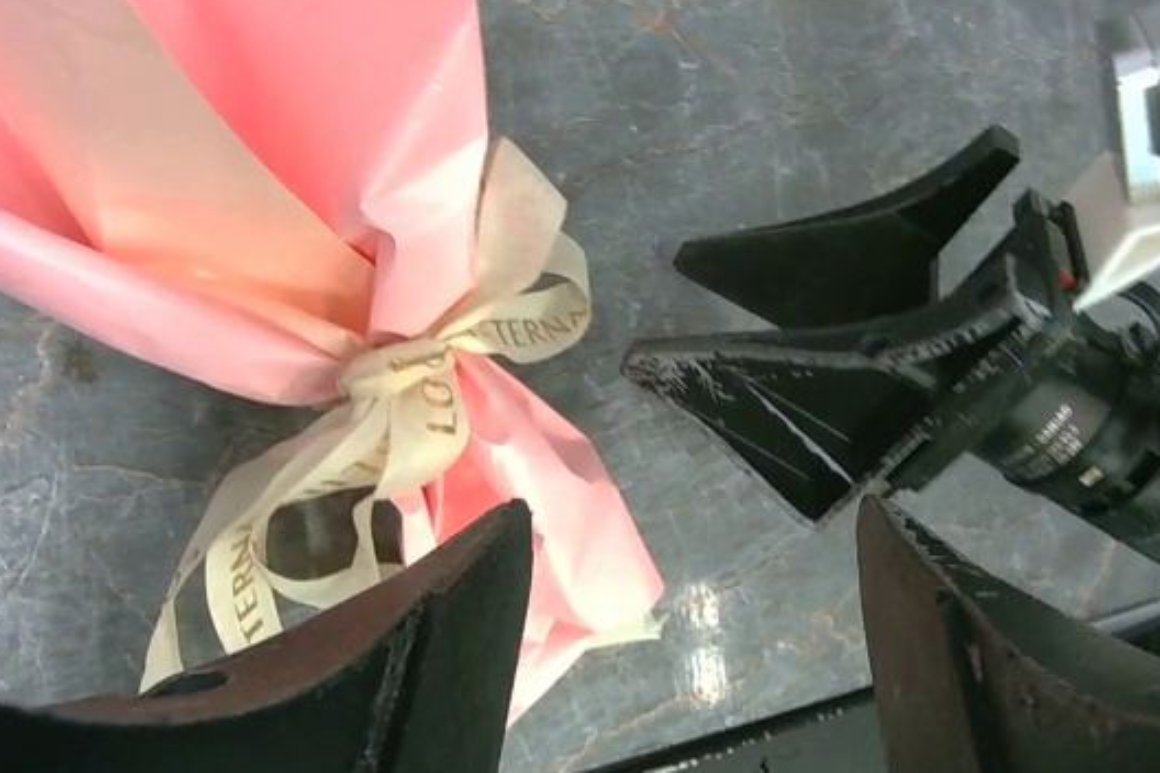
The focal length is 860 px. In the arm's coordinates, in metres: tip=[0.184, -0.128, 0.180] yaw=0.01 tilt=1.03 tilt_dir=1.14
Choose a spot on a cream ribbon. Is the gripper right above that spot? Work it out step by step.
Cream ribbon: at (398, 427)
Where the gripper would land: (463, 483)
Error right in the picture ≈ -0.022 m
Error up in the picture ≈ 0.016 m
Picture right, in the arm's axes = (cos(yaw), sin(yaw)) = (cos(0.01), sin(0.01)) = (1.000, 0.010)
Picture up, in the arm's axes = (-sin(yaw), cos(yaw)) = (-0.010, 1.000)
Move = error right * picture right + error up * picture up = -0.022 * (1.000, 0.010) + 0.016 * (-0.010, 1.000) = (-0.022, 0.016) m
New position = tip + move = (0.184, -0.128) + (-0.022, 0.016) = (0.162, -0.112) m
Distance to move = sqrt((-0.022)^2 + 0.016^2) = 0.027 m
Lined up (within 0.02 m)? 0.027 >= 0.02, so no
